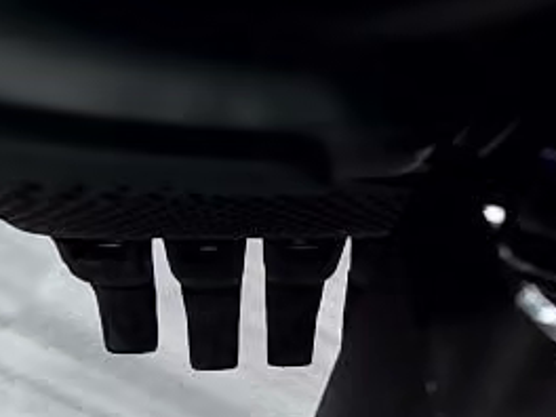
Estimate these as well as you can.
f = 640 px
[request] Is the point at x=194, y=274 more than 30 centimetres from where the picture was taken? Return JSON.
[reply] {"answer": false}
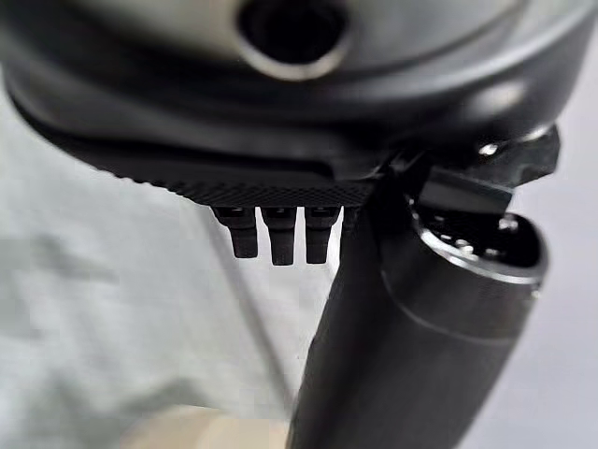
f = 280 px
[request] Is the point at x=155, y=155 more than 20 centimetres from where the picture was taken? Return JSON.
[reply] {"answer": false}
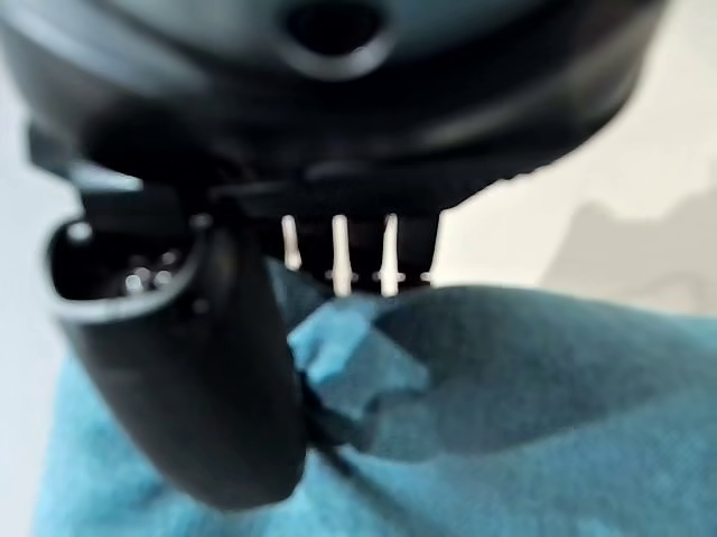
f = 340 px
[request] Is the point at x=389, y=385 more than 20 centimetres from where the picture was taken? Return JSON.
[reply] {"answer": false}
